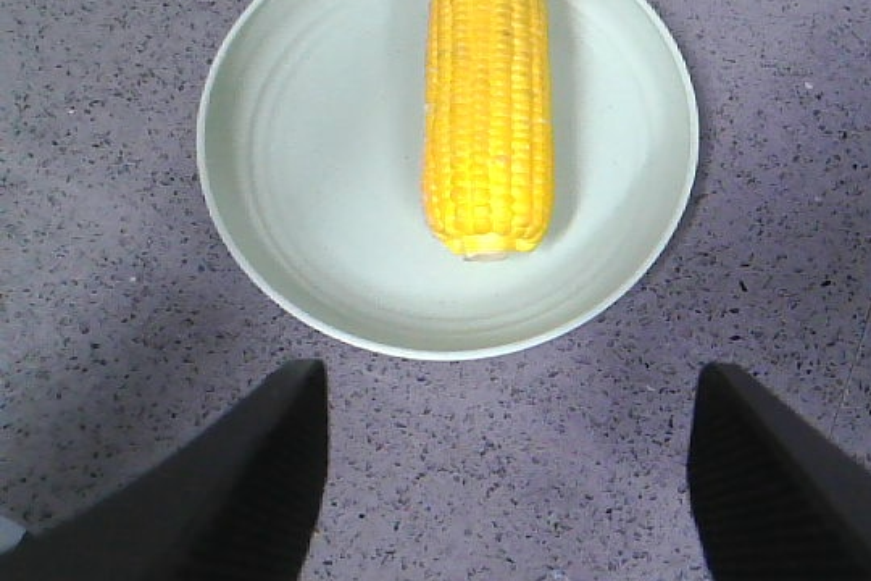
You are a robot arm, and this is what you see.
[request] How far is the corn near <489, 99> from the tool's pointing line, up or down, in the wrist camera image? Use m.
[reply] 0.011 metres up in the wrist view.
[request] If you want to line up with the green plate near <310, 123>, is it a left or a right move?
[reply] Should be left.
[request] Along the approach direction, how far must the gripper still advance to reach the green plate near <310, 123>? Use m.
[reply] 0.218 metres more.
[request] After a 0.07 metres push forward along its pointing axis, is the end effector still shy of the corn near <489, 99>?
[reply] Yep
